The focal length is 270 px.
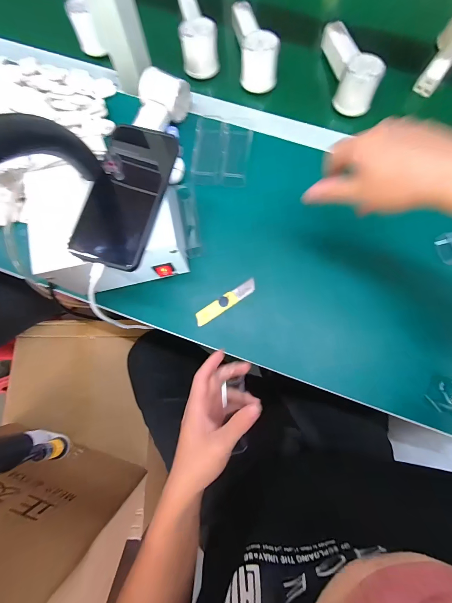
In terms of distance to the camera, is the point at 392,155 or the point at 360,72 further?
the point at 360,72

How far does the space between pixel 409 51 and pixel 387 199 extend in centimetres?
49.0

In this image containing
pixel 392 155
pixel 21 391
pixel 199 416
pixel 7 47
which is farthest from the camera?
pixel 21 391

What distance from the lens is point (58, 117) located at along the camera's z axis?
0.44 metres

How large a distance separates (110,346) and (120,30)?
61.9cm

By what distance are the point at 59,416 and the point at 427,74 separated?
1007 mm

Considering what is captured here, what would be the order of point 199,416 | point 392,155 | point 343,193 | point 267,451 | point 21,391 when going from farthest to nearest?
1. point 21,391
2. point 267,451
3. point 199,416
4. point 343,193
5. point 392,155

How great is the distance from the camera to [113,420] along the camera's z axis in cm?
71.1

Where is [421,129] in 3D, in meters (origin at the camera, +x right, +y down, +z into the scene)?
(0.161, -0.142, 0.226)

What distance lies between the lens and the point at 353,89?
42.2cm

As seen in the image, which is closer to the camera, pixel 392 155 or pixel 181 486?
pixel 392 155

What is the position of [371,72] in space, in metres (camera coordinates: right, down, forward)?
(0.216, -0.340, 0.407)

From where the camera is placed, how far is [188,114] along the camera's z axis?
0.44 m

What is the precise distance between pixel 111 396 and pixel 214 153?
62.4 centimetres

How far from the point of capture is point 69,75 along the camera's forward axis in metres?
0.47

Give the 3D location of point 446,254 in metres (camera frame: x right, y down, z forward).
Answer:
(0.306, -0.065, 0.381)

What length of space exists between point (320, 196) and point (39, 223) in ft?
1.02

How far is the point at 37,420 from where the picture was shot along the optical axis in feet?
2.19

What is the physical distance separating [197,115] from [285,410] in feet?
1.68

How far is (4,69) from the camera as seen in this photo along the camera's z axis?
467mm

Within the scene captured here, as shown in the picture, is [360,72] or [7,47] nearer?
[360,72]

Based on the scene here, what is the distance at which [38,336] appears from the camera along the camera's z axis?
659mm

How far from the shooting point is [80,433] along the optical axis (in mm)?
695
